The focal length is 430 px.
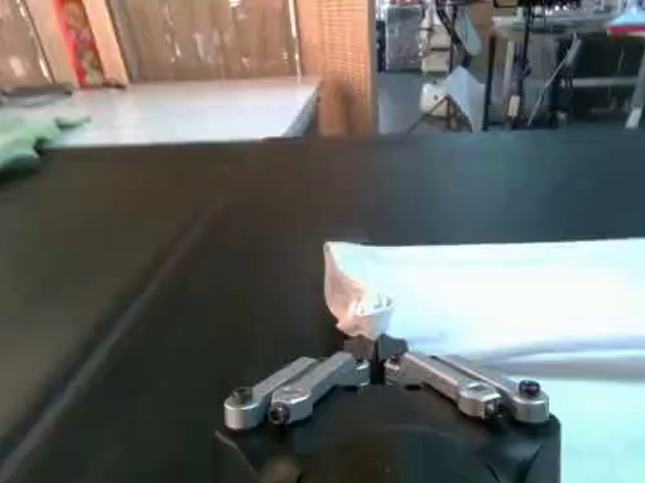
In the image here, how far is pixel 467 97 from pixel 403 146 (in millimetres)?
3011

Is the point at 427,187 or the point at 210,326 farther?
the point at 427,187

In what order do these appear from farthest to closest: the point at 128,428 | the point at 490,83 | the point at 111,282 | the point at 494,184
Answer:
1. the point at 490,83
2. the point at 494,184
3. the point at 111,282
4. the point at 128,428

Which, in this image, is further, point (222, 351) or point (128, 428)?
point (222, 351)

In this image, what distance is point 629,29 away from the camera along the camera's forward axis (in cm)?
165.0

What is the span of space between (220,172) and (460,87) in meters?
3.116

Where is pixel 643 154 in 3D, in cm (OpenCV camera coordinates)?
(34.2, -9.3, 43.8)

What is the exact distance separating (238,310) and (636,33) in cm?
207.3

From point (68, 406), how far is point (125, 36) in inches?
51.92

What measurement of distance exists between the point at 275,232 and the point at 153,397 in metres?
0.151

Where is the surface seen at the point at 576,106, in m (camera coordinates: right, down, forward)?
(2.225, -1.182, 3.643)

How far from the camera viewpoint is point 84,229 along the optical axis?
0.341 metres

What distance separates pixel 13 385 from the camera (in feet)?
0.699

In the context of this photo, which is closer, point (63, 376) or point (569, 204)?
point (63, 376)

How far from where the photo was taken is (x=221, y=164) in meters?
0.444

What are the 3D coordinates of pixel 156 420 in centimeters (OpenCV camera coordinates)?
(-7.2, 7.8, 19.3)

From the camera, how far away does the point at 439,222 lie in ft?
1.086

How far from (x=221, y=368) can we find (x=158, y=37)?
4.269 feet

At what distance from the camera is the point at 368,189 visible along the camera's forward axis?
15.20 inches

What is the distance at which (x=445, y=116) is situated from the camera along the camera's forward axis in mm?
3358

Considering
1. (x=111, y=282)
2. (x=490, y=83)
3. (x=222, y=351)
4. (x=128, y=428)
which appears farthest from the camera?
(x=490, y=83)

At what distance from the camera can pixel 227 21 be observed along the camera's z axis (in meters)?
1.255

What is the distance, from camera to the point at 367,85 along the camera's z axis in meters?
0.986
